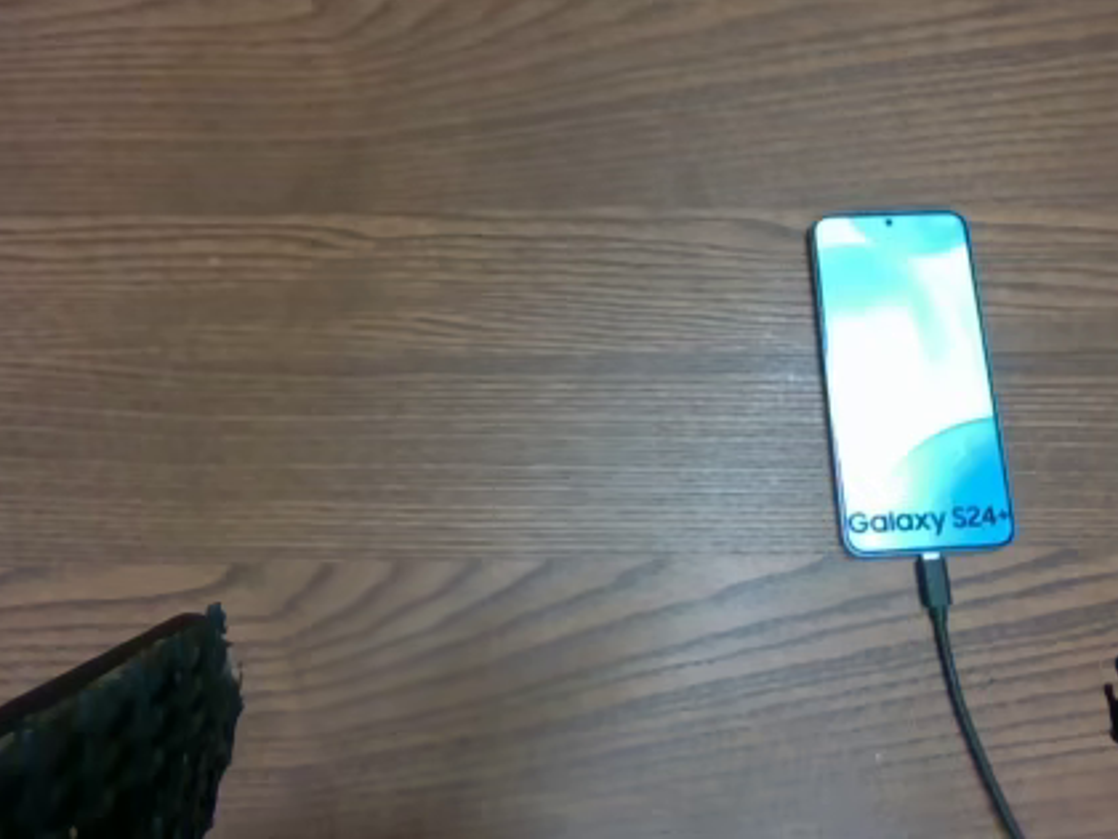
Longest visible extent of the phone seen at (909, 395)?
Answer: 15.5 cm
Could you tell me whether the phone seen at (909, 395) would fit into a gap 9.3 cm wide? Write 1 for yes and 0 for no.
Answer: 1
